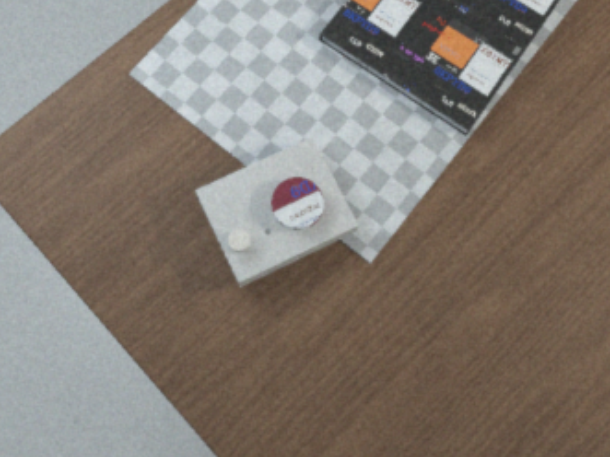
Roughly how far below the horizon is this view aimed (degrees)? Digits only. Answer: 77
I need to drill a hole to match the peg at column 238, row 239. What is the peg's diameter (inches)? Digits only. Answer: 0.7
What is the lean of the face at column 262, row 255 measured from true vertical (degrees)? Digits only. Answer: 90
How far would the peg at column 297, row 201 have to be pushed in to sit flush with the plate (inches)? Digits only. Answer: 0.4
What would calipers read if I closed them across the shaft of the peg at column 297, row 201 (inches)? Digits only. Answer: 1.7
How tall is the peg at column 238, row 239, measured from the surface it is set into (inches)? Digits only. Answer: 0.4
